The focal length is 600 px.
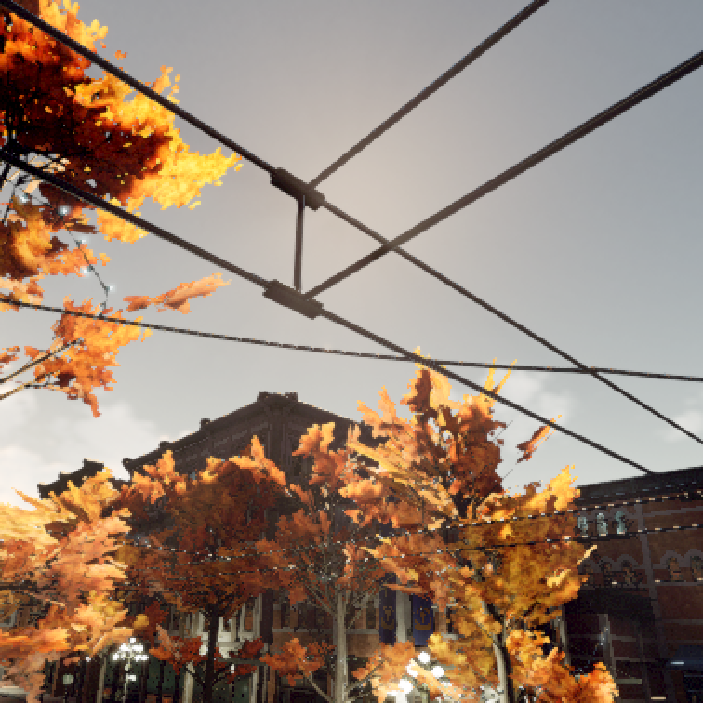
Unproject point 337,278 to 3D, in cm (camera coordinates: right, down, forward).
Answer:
(-7, -26, 224)

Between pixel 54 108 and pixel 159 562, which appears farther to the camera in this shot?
pixel 159 562

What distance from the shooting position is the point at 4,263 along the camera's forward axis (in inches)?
198

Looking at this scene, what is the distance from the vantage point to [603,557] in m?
31.4

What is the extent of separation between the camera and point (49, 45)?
528 cm

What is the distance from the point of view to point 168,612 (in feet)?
85.1

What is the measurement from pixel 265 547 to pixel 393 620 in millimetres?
5300

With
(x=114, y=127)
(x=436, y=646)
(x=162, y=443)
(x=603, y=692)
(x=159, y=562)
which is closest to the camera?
(x=114, y=127)

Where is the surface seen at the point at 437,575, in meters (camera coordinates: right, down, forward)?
(1.68, 4.59, 11.94)

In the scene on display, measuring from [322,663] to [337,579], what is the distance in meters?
3.10

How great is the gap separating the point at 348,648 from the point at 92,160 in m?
18.8

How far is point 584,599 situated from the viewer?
26470mm

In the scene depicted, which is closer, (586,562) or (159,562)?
(159,562)

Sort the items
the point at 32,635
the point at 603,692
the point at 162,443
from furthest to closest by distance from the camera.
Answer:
the point at 162,443 → the point at 603,692 → the point at 32,635

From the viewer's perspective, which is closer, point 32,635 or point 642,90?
point 642,90

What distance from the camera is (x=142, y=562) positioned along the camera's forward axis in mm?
25370

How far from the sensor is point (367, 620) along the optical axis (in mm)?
19794

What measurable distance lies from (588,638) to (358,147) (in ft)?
94.0

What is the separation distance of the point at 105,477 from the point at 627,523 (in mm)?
26830

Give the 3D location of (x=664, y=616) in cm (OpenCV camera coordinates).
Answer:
(1444, 1258, 2865)

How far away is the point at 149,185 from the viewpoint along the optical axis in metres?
5.89

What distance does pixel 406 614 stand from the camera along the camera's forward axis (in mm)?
18542

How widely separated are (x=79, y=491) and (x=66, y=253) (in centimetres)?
2185
